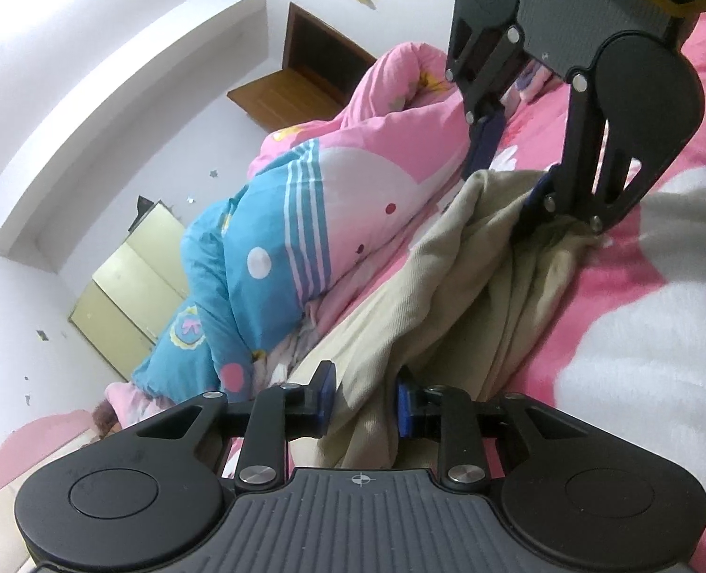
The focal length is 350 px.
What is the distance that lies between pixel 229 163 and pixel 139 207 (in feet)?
2.70

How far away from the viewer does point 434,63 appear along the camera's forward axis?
653 mm

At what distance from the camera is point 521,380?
14.7 cm

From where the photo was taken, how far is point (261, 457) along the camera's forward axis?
66 mm

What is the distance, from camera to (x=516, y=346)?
0.506ft

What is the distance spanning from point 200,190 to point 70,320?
1.37 m

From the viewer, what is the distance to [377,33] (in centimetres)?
179.4

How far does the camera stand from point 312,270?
0.63m

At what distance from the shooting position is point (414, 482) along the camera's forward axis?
0.184 ft

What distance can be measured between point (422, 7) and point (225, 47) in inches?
68.33

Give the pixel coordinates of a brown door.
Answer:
(287,99)

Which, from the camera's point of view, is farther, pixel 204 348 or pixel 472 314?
pixel 204 348

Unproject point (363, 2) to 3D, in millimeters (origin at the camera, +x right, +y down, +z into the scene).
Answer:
(46, -1690, 1595)

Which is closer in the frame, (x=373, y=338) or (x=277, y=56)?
(x=373, y=338)

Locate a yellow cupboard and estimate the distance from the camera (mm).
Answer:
(126, 301), 1904 mm

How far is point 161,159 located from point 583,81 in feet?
9.63

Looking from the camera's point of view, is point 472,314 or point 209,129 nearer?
point 472,314

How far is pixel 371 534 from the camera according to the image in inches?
1.71

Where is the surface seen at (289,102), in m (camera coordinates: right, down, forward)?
(-0.514, -1.458, 2.510)
